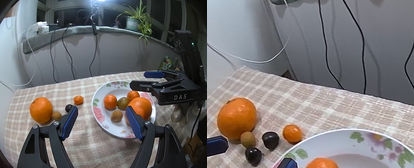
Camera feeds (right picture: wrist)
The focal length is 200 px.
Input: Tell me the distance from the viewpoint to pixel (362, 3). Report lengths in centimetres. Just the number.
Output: 38.8
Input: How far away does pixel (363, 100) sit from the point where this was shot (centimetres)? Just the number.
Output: 28.7
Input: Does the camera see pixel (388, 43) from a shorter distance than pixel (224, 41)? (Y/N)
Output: Y.
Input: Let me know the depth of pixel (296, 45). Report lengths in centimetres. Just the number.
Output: 61.5
